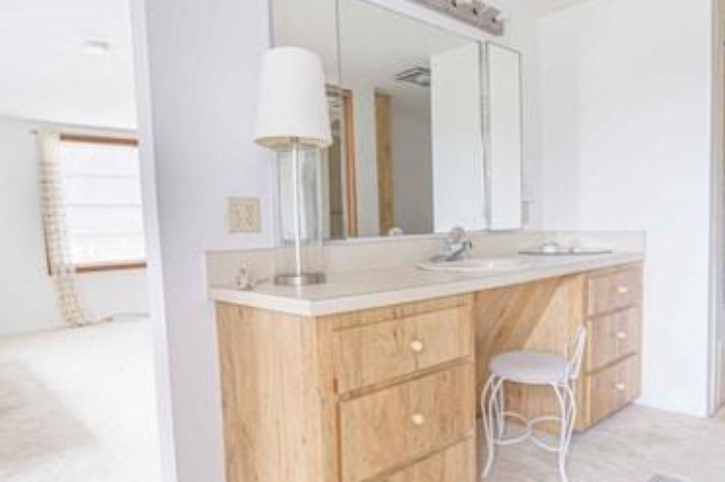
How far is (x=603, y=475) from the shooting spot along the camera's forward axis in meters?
1.88

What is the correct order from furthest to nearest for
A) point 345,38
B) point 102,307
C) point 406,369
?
point 102,307 → point 345,38 → point 406,369

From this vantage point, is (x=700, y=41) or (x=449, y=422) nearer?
(x=449, y=422)

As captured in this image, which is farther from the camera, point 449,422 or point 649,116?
point 649,116

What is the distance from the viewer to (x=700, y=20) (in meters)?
2.27

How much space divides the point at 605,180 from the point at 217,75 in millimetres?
2088

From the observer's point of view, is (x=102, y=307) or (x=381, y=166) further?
(x=102, y=307)

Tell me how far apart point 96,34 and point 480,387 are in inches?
116

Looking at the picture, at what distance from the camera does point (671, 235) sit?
7.96 ft

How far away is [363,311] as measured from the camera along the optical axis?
1.29 meters

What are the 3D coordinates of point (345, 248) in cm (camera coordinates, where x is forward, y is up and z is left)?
(191, -3, 6)

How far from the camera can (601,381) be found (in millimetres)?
2227

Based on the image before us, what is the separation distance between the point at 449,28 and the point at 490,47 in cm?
32

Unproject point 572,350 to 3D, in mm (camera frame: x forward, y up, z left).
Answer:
(2122, -474, -915)

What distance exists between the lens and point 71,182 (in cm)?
545

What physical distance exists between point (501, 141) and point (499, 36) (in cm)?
55

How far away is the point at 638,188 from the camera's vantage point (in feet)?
8.31

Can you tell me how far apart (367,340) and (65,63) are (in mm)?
3306

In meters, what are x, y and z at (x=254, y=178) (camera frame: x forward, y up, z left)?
(1.69, 0.21, 0.36)

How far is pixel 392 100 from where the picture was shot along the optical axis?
2154 millimetres

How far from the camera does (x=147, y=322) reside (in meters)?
5.54

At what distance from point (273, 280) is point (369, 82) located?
0.94 m

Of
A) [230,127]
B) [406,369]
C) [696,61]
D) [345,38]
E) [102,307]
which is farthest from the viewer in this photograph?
[102,307]
